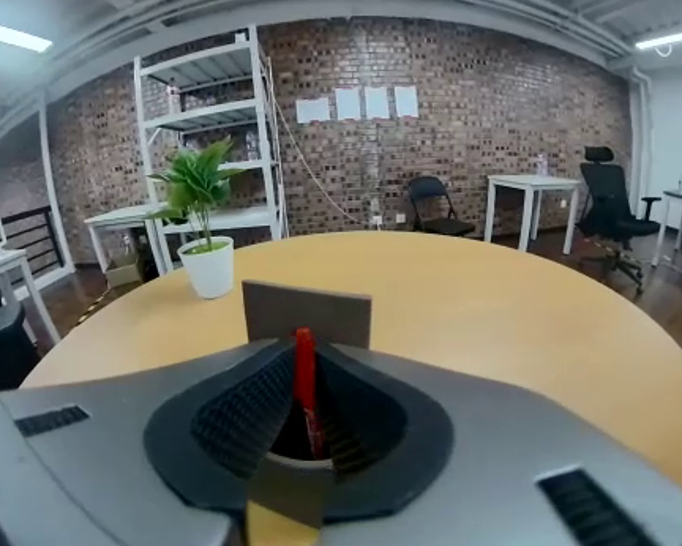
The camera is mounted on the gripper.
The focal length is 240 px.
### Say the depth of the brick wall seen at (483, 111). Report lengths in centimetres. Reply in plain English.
The brick wall seen at (483, 111) appears at a camera distance of 192 centimetres.

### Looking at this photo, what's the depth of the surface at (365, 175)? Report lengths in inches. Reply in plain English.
From the lens, the surface at (365, 175) is about 81 inches away.

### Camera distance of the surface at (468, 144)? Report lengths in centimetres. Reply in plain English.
The surface at (468, 144) has a depth from the camera of 205 centimetres.

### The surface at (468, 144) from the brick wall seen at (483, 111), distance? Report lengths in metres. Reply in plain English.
The actual distance between the surface at (468, 144) and the brick wall seen at (483, 111) is close to 0.41 metres.

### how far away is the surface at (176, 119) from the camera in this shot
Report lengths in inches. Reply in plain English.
The surface at (176, 119) sits 46 inches from the camera.

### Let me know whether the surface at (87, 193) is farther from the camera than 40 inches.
yes

